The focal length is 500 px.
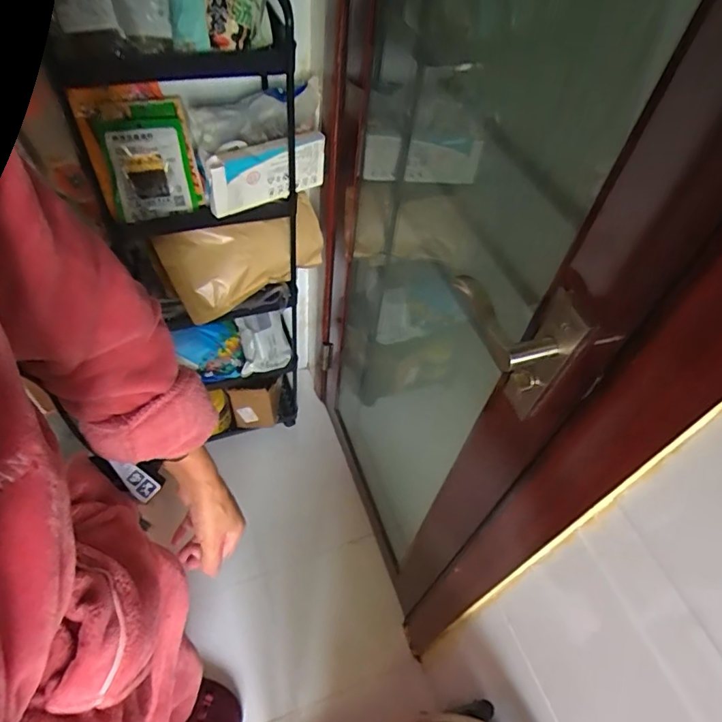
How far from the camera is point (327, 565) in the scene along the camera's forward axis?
1270mm

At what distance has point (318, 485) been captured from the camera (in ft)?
4.50

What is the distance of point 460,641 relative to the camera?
84.3 cm

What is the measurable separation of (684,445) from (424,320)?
99.9 cm

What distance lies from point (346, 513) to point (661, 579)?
100.9cm

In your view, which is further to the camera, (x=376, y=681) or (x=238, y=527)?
(x=376, y=681)

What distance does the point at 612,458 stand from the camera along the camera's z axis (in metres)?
0.41

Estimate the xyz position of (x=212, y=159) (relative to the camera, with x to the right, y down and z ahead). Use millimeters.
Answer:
(-230, -312, 769)

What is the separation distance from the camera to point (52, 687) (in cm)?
31.7

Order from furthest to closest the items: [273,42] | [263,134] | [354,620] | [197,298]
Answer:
[354,620] > [197,298] > [263,134] > [273,42]

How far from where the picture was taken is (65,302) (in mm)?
276

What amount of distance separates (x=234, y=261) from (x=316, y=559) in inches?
30.97

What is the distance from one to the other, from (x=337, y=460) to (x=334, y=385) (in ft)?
0.70

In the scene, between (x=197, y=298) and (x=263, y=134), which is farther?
(x=197, y=298)

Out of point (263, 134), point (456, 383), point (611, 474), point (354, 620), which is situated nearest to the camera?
point (611, 474)

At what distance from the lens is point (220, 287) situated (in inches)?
36.88

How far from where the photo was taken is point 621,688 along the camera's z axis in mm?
801

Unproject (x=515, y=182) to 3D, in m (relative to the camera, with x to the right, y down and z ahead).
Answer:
(0.299, -0.346, 0.962)

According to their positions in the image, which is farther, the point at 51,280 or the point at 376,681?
the point at 376,681

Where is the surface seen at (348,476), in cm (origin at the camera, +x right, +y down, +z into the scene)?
(-3.5, 32.5, 139.9)

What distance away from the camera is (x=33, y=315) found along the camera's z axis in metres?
0.26

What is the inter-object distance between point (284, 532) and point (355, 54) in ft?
3.56

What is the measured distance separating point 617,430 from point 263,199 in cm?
67.7
